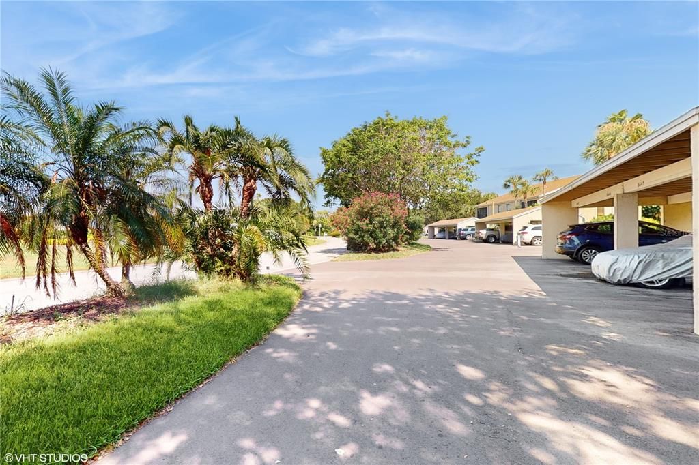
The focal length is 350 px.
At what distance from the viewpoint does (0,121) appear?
17.9ft

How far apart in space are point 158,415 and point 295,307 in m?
4.36

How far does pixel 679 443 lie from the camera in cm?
246

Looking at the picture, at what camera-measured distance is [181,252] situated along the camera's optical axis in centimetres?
782

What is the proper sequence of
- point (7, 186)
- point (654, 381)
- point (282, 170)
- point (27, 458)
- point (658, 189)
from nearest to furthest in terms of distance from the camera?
point (27, 458) → point (654, 381) → point (7, 186) → point (282, 170) → point (658, 189)

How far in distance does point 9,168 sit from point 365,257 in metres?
15.6

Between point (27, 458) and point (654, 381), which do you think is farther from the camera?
point (654, 381)

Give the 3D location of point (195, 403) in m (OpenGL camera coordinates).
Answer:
(-1.40, -1.56, -3.18)

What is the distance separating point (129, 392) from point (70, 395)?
0.46 meters

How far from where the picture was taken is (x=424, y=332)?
5.29 m

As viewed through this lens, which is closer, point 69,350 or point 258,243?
point 69,350

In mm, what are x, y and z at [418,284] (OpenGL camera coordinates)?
(1948, -1483, -9945)

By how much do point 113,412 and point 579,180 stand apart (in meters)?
12.6

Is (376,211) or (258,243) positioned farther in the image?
(376,211)

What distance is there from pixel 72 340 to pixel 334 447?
13.3 ft

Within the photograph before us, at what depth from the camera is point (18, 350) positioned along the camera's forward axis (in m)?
4.30

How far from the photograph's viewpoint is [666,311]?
6246 mm

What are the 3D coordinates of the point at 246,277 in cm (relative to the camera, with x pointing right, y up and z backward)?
(-257, -112, -877)

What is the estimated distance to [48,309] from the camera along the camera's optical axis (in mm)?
6551

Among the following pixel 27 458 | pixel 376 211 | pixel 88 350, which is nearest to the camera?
pixel 27 458

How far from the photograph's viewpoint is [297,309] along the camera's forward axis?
7.15 meters

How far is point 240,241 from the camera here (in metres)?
8.10

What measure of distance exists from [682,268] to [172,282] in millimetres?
12093
